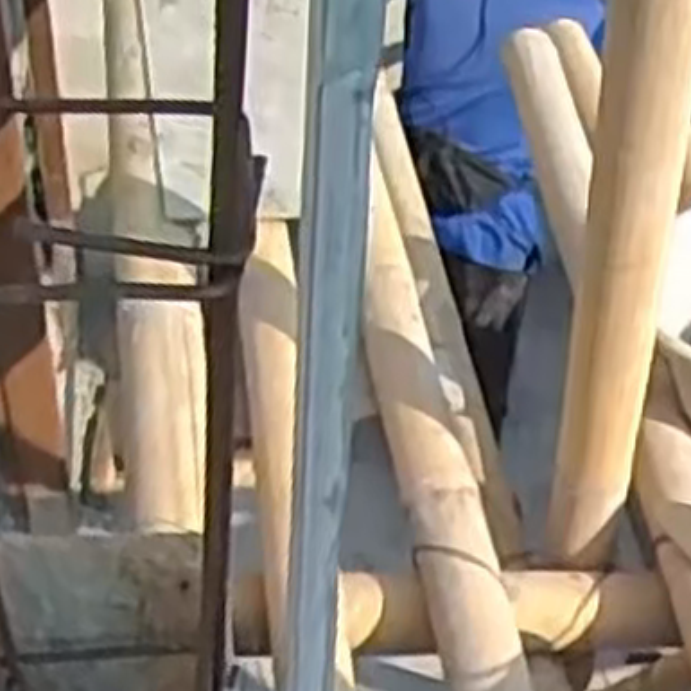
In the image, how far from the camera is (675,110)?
0.901m

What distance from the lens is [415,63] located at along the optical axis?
8.521 feet

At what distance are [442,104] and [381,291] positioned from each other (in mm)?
1165

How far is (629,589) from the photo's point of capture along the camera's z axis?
119.7 cm

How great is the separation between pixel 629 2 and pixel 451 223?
1.618 metres

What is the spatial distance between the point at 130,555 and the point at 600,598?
690mm

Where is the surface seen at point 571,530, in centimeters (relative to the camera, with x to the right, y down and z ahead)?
(19.5, 15.9, 120.3)

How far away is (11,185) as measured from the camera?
2278mm

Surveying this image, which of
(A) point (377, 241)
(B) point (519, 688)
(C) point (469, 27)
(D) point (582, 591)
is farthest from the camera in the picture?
(C) point (469, 27)

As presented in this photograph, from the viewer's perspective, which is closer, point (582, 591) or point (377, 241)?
point (582, 591)

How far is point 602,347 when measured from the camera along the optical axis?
3.536ft

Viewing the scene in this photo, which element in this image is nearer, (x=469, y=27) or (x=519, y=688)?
(x=519, y=688)

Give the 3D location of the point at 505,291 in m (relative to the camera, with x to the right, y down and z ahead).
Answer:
(0.302, -0.102, 2.621)

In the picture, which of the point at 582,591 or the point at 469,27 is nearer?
the point at 582,591

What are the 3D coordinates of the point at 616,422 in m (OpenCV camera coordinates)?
(0.220, 0.062, 1.127)

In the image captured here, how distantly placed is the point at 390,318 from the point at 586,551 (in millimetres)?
280

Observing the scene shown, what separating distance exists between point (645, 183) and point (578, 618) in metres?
0.422

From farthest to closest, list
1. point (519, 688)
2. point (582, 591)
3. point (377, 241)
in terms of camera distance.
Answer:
point (377, 241) → point (582, 591) → point (519, 688)

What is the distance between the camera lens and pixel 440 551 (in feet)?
3.787

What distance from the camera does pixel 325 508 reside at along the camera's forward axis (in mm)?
427

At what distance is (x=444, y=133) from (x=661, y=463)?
1.303 meters

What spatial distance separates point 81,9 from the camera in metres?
2.761

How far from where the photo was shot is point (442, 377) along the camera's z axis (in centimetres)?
131.6
